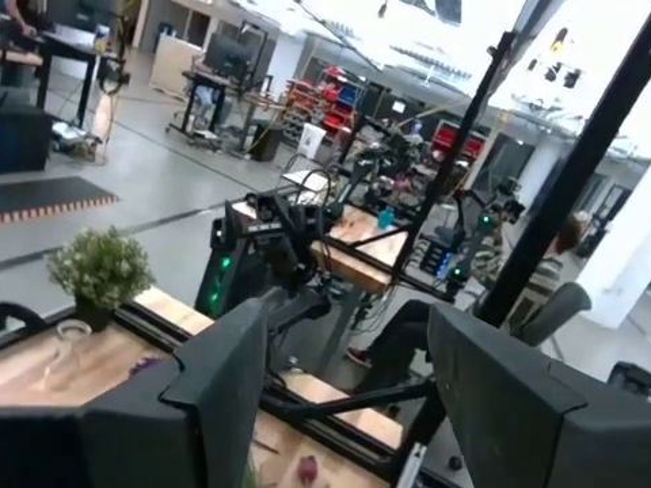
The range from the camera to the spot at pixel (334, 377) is 2.51 m.
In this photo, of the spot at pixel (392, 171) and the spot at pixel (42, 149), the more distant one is the spot at pixel (42, 149).
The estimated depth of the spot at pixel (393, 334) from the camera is 2.44 m.
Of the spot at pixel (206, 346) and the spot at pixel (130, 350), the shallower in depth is the spot at pixel (206, 346).
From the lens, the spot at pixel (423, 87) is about 5.08 m away.
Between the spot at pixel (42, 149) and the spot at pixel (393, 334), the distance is 3.09 m.
